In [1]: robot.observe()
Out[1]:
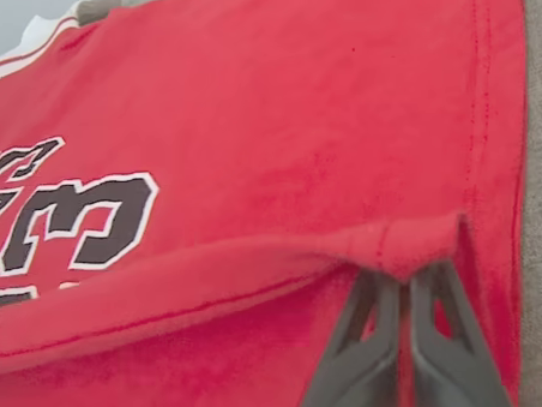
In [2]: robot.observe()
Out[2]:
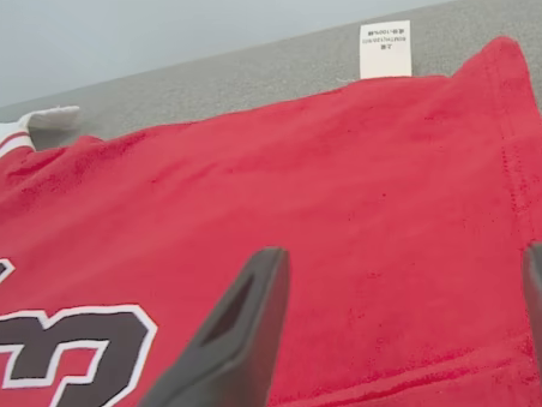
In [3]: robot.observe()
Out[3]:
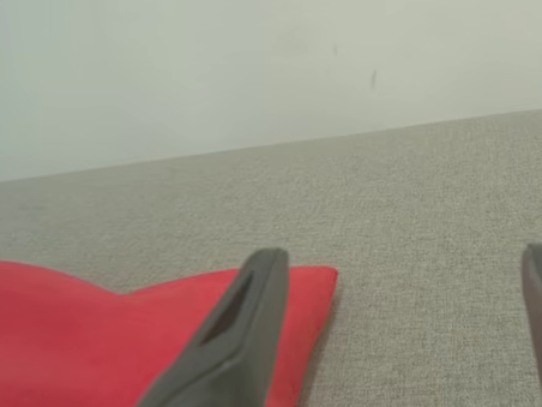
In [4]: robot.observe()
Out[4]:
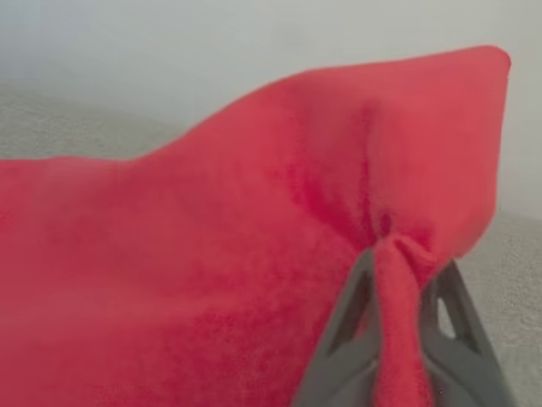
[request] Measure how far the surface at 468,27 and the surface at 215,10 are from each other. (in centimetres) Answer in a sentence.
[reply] My estimate is 16.9 cm.
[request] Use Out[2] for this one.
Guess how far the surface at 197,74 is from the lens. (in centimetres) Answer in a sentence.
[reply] It's roughly 42.3 cm from the lens.
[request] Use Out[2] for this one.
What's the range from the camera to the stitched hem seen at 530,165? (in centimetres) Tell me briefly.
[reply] Looks like 20.3 cm.
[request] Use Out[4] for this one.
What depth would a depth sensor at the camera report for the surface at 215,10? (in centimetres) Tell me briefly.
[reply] Roughly 42.2 cm.
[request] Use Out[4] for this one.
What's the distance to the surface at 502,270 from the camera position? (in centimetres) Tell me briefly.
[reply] Maybe 27.9 cm.
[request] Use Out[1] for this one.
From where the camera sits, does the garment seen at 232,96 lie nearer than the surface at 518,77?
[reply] No
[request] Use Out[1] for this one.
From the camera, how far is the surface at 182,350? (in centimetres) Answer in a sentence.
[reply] That's 18.4 cm.
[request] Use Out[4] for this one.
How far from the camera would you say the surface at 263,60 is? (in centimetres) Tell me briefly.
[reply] Close to 43.4 cm.
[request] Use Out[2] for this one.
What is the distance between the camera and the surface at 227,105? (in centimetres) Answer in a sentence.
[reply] The camera is 35.0 cm from the surface at 227,105.
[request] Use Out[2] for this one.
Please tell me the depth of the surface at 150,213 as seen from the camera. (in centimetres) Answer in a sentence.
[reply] The surface at 150,213 sits about 27.1 cm away.
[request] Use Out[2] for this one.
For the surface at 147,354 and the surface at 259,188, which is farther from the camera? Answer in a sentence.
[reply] I think the surface at 259,188.
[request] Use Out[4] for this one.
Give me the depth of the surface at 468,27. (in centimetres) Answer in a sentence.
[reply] It's roughly 38.5 cm from the lens.
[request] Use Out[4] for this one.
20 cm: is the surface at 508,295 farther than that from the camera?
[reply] Yes
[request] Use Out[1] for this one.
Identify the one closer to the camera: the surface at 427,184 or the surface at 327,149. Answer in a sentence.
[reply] The surface at 427,184 is nearer the lens.
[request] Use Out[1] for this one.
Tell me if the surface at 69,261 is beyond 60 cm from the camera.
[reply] No
